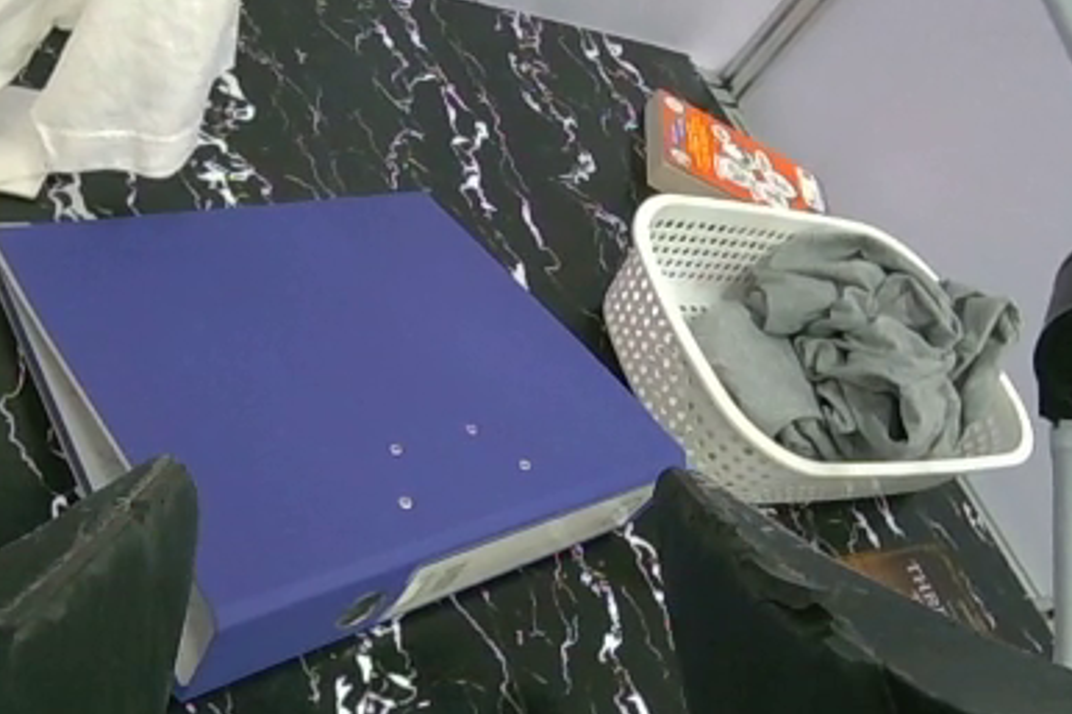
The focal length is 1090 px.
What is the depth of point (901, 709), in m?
0.071
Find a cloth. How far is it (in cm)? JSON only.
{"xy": [851, 357], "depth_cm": 78.8}
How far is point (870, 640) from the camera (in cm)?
8.5
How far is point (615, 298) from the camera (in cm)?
78.4
